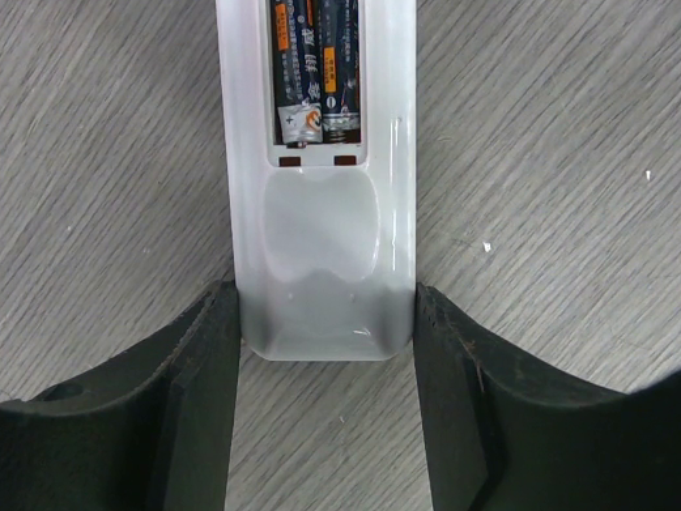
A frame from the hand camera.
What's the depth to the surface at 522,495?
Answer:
About 6.6 centimeters
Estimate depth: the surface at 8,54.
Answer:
About 13.8 centimeters
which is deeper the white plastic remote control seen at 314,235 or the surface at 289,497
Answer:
The surface at 289,497
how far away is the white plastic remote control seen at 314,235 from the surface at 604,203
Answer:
About 8.5 centimeters
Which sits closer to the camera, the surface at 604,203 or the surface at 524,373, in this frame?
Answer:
The surface at 524,373
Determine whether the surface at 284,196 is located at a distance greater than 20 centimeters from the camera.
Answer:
No
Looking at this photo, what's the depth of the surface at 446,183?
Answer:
About 14.5 centimeters
